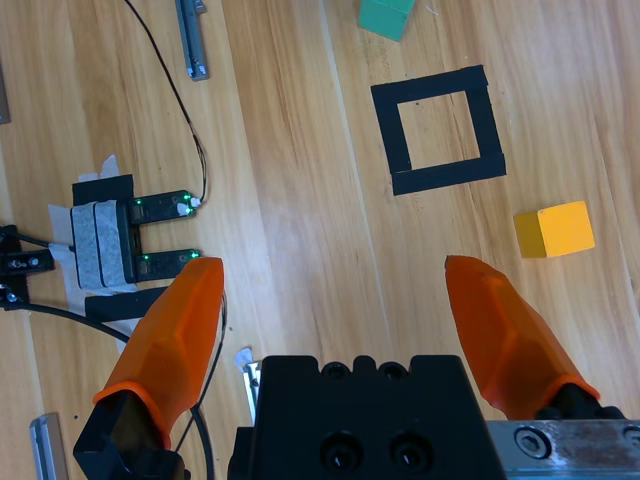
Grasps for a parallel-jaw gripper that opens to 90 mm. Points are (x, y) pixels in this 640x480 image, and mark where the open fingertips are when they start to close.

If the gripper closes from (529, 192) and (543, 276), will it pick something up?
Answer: Yes

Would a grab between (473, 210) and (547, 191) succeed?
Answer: No

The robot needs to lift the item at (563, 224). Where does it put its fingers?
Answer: [[538, 277], [552, 187]]

